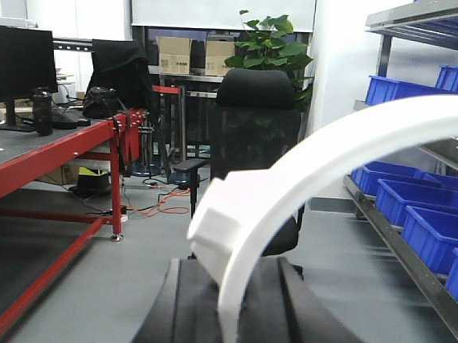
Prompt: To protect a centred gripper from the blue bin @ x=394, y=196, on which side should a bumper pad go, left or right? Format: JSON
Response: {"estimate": "right"}

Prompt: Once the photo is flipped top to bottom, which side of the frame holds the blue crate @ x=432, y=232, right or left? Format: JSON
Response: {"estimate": "right"}

